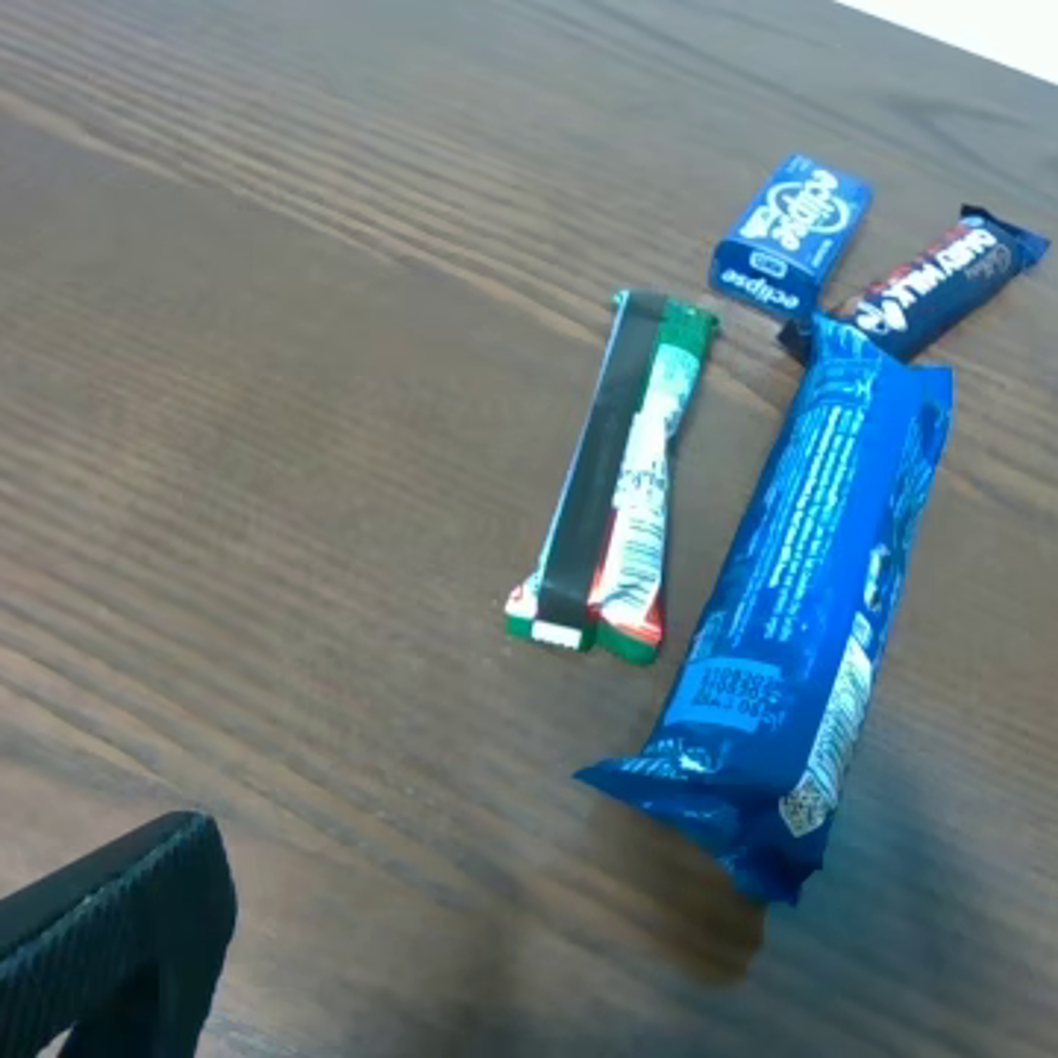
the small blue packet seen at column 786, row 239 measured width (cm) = 4
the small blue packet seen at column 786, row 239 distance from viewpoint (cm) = 34
